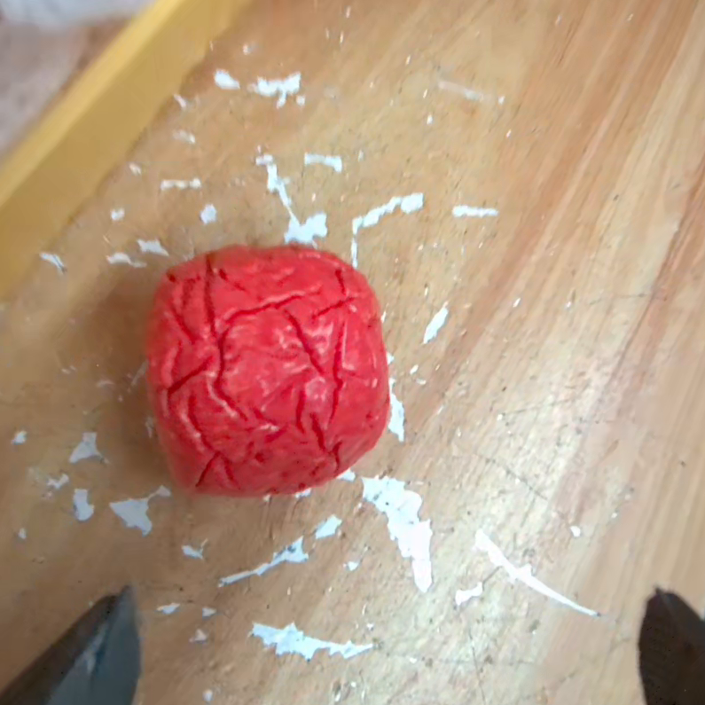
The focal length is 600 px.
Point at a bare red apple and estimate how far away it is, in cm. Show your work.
Position in the image: (264, 370)
Endpoints: (146, 378), (389, 362)
Apparent span = √((389 − 146)² + (378 − 362)²) = 244 px
True span ≈ 5.8 cm
Depth = focal length × true span ÷ apparent span = 600 × 5.8 ÷ 244 = 14.3 cm
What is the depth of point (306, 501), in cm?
19.5
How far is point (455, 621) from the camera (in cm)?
19.7
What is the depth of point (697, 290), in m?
0.255
